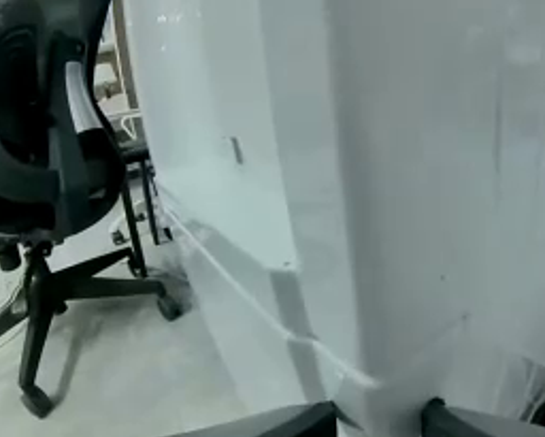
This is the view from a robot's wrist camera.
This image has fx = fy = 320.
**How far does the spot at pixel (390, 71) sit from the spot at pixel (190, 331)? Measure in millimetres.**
The distance is about 810 mm.

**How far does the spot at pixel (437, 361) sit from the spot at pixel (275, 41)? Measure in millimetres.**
The distance is about 107 mm.

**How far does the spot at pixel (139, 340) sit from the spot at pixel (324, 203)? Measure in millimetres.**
The distance is about 852 mm.

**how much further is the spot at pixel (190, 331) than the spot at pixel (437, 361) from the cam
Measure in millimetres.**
Close to 693 mm.

